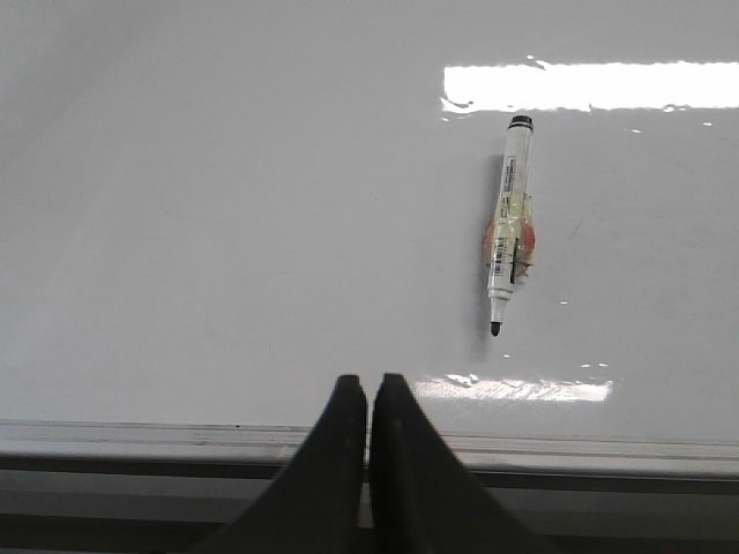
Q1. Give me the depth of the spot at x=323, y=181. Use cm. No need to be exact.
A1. Somewhere near 37 centimeters.

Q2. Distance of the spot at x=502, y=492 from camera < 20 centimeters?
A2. No

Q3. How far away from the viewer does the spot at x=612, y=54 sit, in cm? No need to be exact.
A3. I'd say 40 centimeters.

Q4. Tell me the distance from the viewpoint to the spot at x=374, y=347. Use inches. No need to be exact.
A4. Around 14 inches.

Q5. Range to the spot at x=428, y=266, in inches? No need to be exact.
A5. It's roughly 14 inches from the lens.

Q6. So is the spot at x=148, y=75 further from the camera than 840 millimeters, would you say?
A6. No

